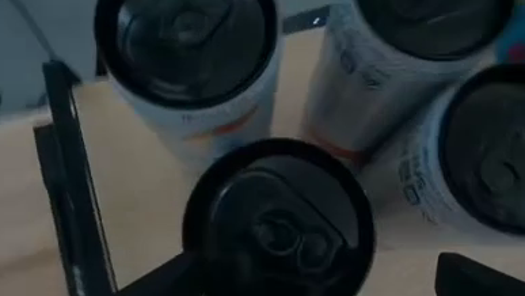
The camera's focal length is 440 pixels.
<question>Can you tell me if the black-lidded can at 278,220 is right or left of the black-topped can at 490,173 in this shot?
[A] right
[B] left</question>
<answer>B</answer>
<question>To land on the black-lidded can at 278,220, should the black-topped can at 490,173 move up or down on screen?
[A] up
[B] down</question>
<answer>B</answer>
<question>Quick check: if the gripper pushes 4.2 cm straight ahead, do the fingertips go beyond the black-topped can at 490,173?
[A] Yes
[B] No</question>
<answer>A</answer>
